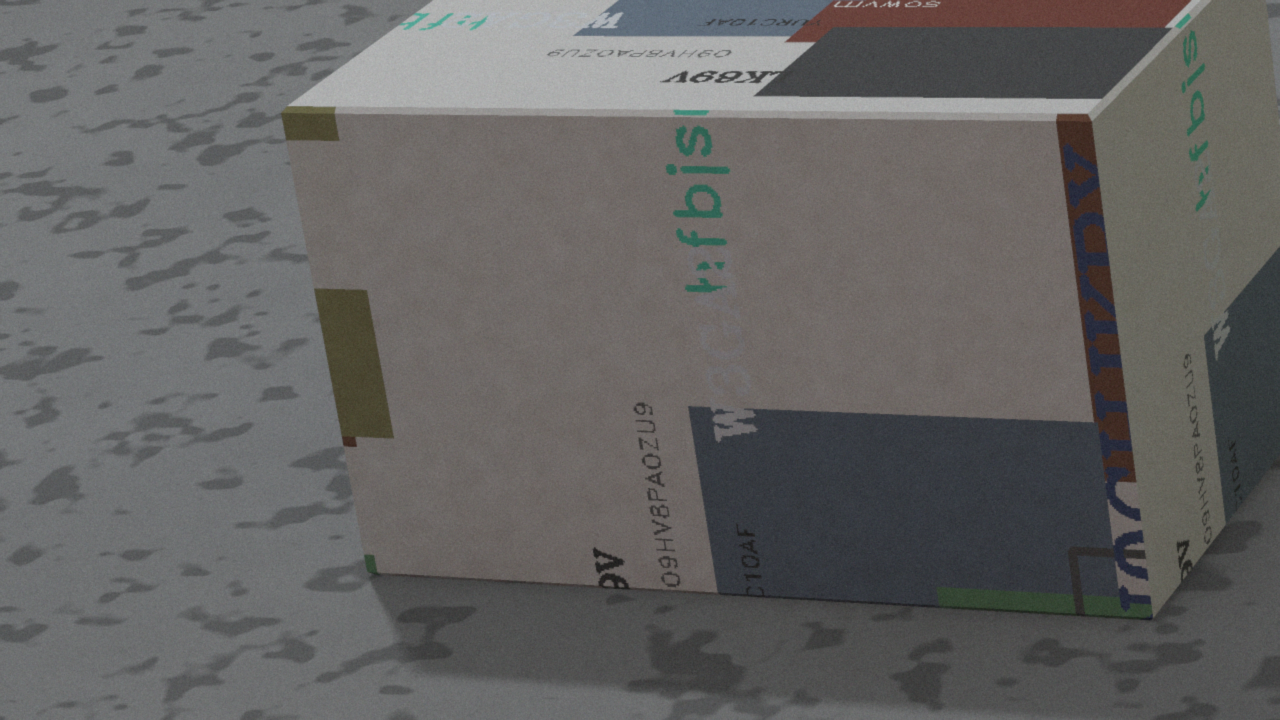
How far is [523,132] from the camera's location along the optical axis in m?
0.694

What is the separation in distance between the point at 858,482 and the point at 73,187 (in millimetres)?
281

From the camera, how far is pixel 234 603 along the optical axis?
0.737 m

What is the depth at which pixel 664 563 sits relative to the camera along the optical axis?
0.714 m

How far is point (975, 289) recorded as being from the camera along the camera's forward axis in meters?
0.673

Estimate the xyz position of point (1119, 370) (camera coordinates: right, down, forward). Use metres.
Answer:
(0.066, 0.001, 0.668)

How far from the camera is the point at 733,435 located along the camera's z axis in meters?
0.699

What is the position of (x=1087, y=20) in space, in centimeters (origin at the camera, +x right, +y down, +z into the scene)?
(6.4, -4.8, 69.2)

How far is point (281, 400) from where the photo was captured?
0.812m

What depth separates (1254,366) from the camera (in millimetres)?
716

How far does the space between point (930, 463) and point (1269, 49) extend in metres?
0.085

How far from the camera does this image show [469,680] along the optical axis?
69.8cm

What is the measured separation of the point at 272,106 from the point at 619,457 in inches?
10.57

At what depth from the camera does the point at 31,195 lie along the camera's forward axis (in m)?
0.932

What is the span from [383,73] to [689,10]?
0.047 m

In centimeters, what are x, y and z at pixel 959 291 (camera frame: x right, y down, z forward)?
(4.4, -0.9, 67.4)

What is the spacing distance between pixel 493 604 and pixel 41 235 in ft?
0.709

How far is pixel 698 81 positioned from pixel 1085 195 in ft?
0.211
